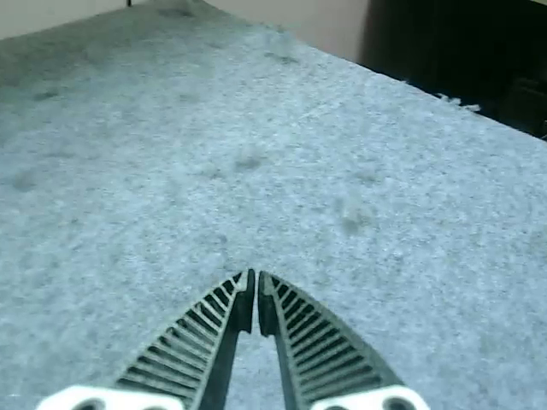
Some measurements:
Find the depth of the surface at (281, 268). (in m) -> 0.224 m
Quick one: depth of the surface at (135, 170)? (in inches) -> 10.7 in
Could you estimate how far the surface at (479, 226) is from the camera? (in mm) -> 262 mm
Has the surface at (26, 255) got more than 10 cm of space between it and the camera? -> Yes
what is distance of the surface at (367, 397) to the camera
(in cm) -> 7.5 cm
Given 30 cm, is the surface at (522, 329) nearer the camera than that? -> Yes
